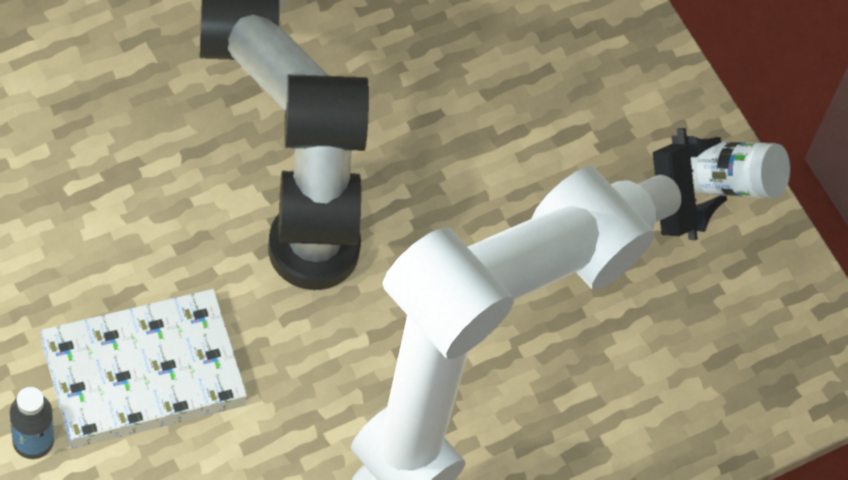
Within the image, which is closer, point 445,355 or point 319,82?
point 445,355

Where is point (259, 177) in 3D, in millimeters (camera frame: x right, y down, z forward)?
(-211, -80, 3424)

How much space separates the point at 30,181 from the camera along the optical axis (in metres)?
3.388

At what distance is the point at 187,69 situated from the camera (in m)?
3.487

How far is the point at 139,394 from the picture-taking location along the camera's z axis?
3236 millimetres

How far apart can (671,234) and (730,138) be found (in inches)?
21.94

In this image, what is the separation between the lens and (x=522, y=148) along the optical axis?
348.3 centimetres

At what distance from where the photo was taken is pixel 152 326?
129.09 inches

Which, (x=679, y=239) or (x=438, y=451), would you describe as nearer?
(x=438, y=451)

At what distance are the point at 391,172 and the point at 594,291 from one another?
30.5 cm

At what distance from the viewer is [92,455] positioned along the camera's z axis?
10.586ft

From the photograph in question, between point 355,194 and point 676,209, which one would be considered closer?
point 676,209

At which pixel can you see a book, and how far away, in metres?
(143, 368), 3.252 metres

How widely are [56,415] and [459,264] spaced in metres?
0.774

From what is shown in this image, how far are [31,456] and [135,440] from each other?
0.417 feet

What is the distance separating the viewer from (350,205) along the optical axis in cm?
324.3

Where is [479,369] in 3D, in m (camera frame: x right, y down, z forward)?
(0.069, 0.162, 3.331)

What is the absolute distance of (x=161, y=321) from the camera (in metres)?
3.283
